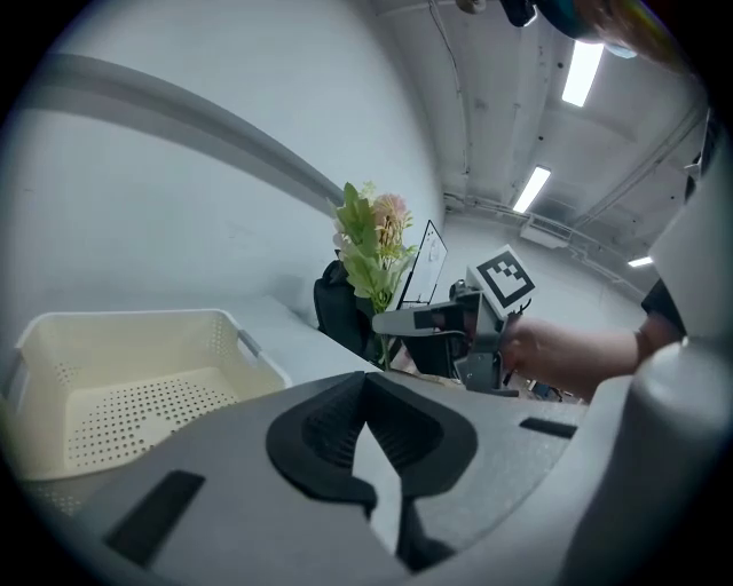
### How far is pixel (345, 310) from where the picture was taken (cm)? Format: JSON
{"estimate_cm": 95.0}

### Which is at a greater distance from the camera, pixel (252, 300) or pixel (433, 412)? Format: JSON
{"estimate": "pixel (252, 300)"}

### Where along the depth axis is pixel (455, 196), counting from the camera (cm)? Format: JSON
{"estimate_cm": 322.2}

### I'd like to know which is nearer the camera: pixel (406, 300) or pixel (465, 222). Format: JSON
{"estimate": "pixel (406, 300)"}

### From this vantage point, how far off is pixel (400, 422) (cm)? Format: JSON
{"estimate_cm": 7.4}

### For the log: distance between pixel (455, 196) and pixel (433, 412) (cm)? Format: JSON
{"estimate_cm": 422.6}

